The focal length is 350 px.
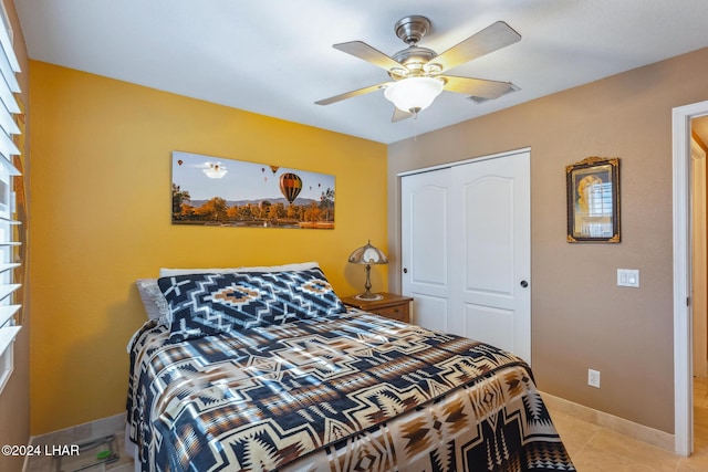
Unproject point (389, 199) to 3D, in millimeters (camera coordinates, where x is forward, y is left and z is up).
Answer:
(3900, -405, 412)

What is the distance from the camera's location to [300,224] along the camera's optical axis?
10.4 feet

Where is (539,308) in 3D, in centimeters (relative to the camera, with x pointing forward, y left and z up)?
(267, -143, -56)

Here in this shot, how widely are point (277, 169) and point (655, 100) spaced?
2698 millimetres

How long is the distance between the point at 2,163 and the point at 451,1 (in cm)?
182

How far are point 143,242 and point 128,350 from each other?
73cm

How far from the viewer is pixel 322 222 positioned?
3.34 m

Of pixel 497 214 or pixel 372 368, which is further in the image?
pixel 497 214

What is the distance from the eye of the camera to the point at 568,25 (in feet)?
5.74

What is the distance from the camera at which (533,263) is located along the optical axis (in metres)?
2.71

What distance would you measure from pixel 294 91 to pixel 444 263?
81.2 inches

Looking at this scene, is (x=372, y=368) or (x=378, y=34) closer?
(x=372, y=368)

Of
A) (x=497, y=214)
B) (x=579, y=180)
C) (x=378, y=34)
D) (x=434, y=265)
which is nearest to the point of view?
(x=378, y=34)

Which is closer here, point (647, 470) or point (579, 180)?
point (647, 470)

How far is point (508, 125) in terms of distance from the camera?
284 centimetres

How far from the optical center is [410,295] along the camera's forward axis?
370 centimetres

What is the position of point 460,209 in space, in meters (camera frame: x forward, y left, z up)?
(3.22, -0.99, 0.25)

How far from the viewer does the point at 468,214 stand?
3156 mm

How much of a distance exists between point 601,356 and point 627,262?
2.18 ft

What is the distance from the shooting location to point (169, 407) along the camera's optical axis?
121 centimetres

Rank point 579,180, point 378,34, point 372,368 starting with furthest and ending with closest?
point 579,180 → point 378,34 → point 372,368

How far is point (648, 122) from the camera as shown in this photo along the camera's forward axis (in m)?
2.16

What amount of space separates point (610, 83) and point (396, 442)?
2.60 meters
